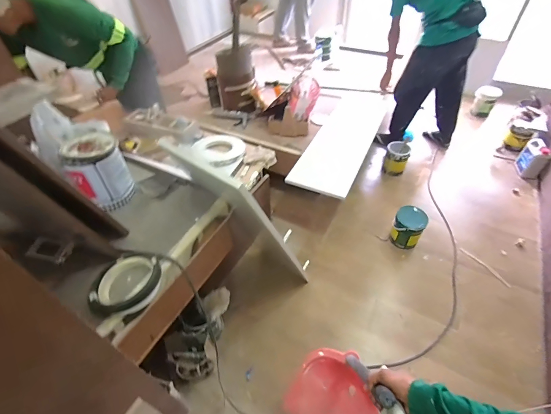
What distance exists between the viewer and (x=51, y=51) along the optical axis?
4.857 feet

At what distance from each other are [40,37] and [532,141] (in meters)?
3.104

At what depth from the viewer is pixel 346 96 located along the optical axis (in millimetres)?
2226

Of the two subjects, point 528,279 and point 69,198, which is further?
point 528,279

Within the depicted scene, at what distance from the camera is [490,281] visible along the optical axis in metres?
1.554

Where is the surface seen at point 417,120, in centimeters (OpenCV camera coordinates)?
(120.7, -73.3, 256.3)

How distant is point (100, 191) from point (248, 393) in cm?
102.0

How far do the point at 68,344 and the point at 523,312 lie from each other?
5.871 feet

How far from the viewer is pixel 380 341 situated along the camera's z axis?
4.947 feet

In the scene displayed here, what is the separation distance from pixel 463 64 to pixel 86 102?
8.617 ft

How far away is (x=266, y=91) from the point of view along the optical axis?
7.454ft

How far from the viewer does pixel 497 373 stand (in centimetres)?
131.5

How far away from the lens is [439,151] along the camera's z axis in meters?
2.580

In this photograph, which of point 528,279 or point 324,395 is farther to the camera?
point 528,279

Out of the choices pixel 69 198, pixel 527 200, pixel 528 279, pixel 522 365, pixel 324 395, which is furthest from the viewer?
pixel 527 200

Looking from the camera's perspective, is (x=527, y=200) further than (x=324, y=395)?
Yes

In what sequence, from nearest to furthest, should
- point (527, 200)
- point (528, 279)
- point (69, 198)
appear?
point (69, 198) < point (528, 279) < point (527, 200)

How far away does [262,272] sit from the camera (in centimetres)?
168.2

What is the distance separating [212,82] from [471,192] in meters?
2.042

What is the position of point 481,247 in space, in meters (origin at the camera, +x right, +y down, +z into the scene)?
(1.261, 0.247, 1.845)

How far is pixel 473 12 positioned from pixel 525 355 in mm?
1827

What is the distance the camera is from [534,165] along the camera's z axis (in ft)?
6.926

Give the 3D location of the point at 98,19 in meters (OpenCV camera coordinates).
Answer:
(-0.857, -0.908, 1.463)
